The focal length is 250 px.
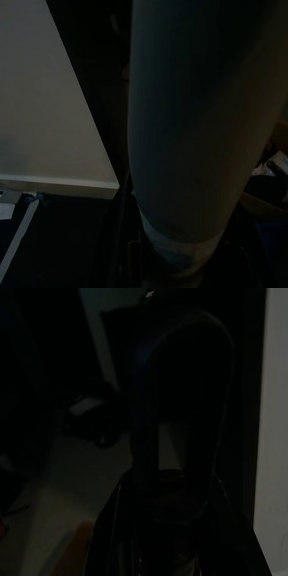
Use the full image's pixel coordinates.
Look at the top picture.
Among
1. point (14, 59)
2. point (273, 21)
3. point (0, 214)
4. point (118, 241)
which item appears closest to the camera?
point (273, 21)

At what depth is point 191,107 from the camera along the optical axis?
4.8cm

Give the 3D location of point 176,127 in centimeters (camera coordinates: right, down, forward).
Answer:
(0.7, -0.4, 5.2)

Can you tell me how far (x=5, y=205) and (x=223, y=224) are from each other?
0.953 metres

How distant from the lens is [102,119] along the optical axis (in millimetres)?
505

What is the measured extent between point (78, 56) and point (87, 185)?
455mm

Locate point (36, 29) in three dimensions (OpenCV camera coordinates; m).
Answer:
(-0.161, -0.172, 0.369)

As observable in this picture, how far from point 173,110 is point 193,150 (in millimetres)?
10

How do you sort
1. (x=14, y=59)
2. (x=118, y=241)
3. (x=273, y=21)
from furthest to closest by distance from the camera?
(x=14, y=59) > (x=118, y=241) > (x=273, y=21)

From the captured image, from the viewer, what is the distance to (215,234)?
0.063 metres

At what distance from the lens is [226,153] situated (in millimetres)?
52

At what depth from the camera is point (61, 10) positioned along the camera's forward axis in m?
0.339

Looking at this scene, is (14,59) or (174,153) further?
(14,59)

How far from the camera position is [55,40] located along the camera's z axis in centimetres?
37.6

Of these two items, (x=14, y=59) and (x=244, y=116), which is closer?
(x=244, y=116)

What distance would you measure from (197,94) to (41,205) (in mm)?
895

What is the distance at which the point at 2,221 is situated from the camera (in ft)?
2.701

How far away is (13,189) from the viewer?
87.2 centimetres

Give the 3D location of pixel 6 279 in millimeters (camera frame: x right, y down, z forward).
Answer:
(-389, 383, 706)

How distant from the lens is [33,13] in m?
0.349

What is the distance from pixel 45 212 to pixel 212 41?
2.894 feet
